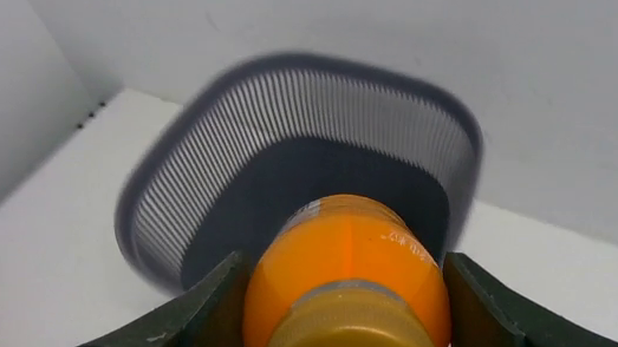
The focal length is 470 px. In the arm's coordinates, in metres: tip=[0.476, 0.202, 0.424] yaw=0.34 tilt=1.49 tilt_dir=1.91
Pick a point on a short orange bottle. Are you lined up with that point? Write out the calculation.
Short orange bottle: at (346, 322)
Spot straight below the gripper: (348, 263)
Error right in the picture ≈ 0.002 m
Error up in the picture ≈ -0.036 m
Picture right, in the arm's axes = (cos(yaw), sin(yaw)) = (cos(0.34), sin(0.34)) = (0.943, 0.333)
Picture up, in the arm's axes = (-sin(yaw), cos(yaw)) = (-0.333, 0.943)
Move = error right · picture right + error up · picture up = 0.002 · (0.943, 0.333) + (-0.036) · (-0.333, 0.943) = (0.014, -0.033) m
Target = tip + move = (0.476, 0.202) + (0.014, -0.033) = (0.490, 0.169) m
Distance to move = √(0.014² + (-0.033)²) = 0.036 m
Lined up (within 0.02 m)? 0.036 ≥ 0.02, so no
